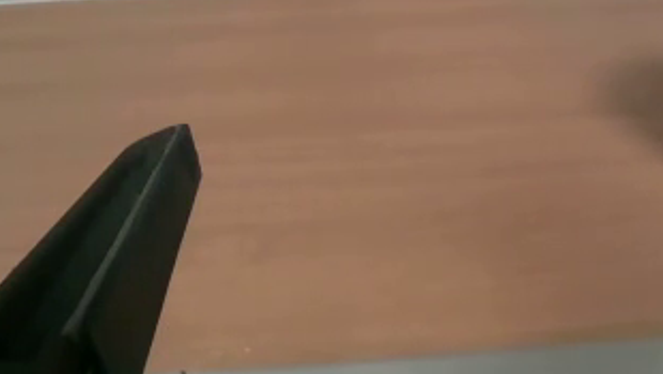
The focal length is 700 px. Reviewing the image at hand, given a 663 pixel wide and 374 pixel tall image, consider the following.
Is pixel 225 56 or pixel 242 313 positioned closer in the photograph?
pixel 242 313

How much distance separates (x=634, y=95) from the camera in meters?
0.613

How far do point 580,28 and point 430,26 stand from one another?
0.160m

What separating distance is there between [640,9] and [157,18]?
21.68 inches

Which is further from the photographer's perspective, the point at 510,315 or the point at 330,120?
the point at 330,120

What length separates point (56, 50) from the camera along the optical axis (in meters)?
0.787

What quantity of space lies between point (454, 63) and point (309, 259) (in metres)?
0.294

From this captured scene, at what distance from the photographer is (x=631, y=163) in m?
0.535

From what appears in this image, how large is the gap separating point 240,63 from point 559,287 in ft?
1.367

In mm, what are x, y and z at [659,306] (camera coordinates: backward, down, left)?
(-422, 75, -207)

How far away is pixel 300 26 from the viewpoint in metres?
0.778

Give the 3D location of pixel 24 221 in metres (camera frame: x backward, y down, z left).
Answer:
(-0.557, 0.025, 0.230)

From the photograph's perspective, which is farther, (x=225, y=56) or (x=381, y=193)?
(x=225, y=56)

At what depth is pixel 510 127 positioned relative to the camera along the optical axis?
1.938 feet

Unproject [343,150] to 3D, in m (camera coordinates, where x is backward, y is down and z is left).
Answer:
(-0.586, -0.031, -0.011)

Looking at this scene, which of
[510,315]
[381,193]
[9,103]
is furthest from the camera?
[9,103]

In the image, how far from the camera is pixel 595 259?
0.459m

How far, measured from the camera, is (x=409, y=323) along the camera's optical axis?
1.428 ft

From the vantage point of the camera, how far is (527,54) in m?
0.687

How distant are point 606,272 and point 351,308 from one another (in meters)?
0.170

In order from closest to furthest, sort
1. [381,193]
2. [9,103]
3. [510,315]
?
[510,315], [381,193], [9,103]

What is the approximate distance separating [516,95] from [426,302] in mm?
265

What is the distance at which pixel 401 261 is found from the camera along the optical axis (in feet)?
1.568
